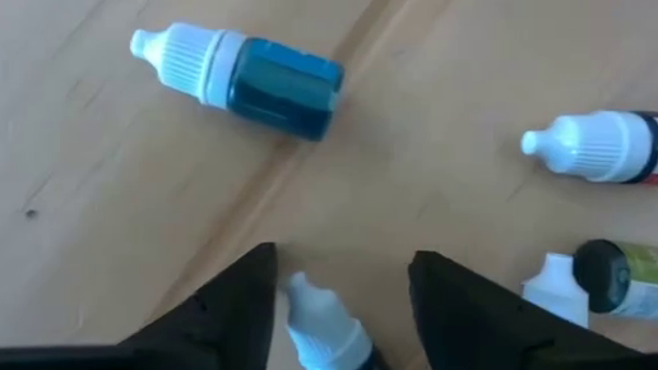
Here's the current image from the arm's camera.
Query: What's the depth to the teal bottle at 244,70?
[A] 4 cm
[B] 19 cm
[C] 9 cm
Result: C
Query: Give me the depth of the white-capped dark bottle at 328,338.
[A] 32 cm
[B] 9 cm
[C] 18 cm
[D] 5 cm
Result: B
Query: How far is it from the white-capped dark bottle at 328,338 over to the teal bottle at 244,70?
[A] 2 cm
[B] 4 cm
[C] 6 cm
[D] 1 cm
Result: C
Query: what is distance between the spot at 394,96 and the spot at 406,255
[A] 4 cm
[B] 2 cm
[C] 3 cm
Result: A
